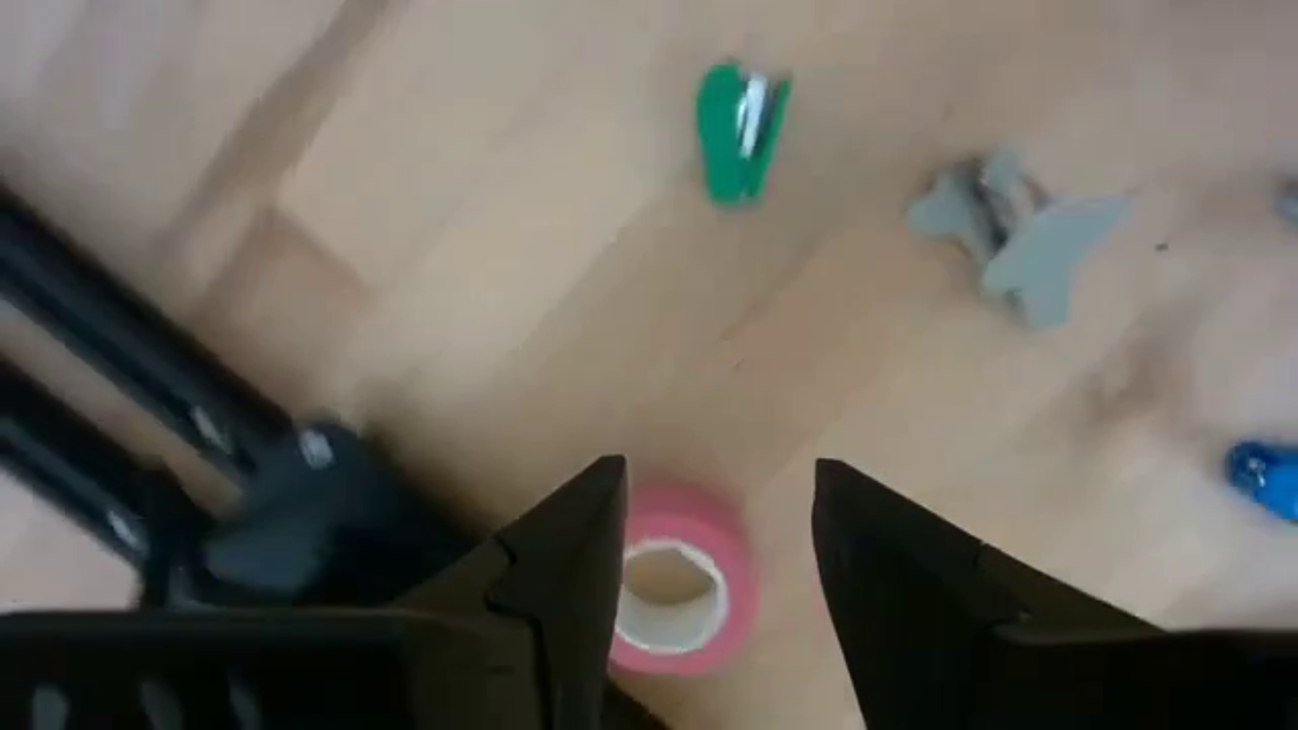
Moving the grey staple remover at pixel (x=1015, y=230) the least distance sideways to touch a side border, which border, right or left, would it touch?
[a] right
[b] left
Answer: a
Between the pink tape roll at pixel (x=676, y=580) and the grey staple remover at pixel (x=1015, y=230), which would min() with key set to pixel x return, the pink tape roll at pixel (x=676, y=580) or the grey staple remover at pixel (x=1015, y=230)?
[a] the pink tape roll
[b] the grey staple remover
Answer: a
